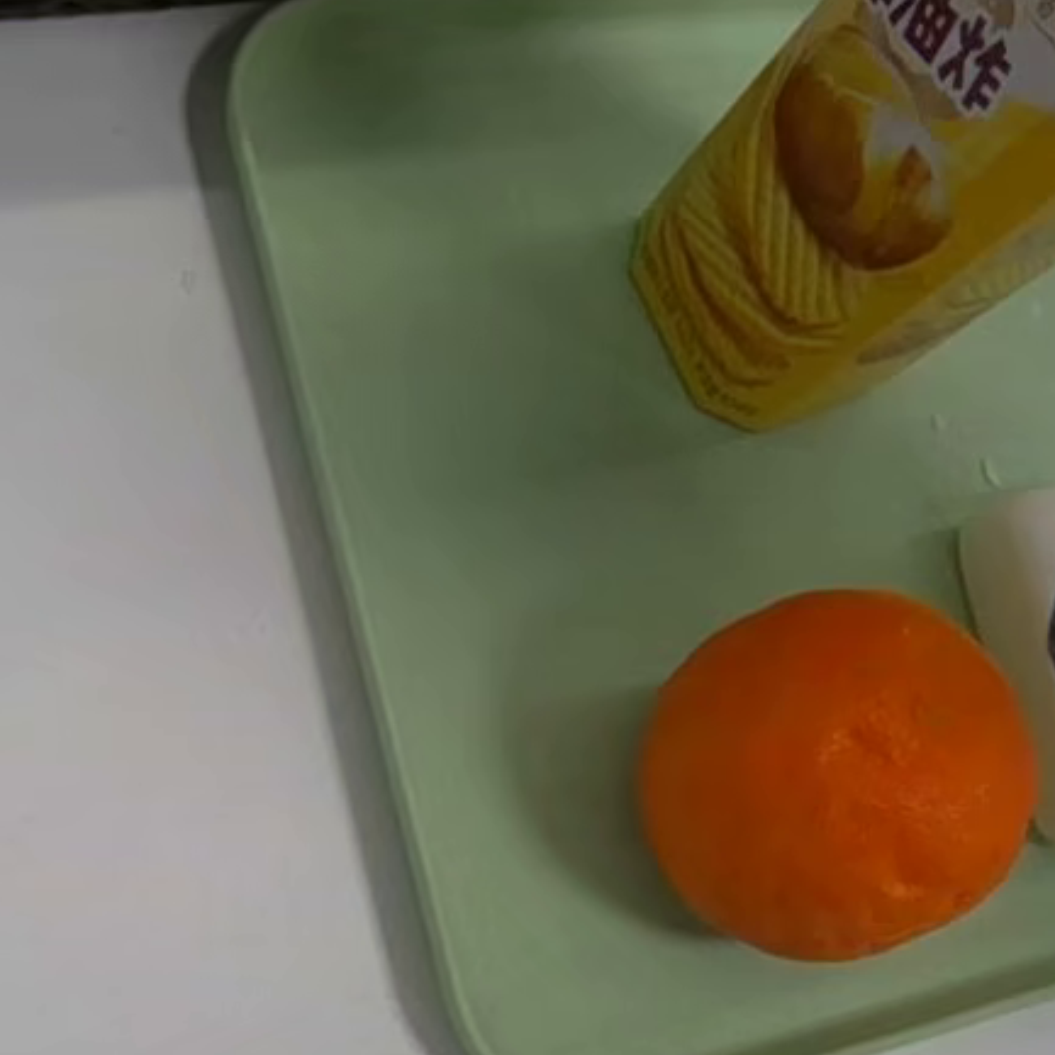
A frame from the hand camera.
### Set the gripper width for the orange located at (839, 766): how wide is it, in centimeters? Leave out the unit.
7.3

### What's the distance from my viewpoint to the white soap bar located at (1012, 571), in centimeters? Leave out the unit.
36.7

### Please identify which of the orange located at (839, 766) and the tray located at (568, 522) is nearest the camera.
orange

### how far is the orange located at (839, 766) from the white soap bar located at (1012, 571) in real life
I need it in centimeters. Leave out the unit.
11.3

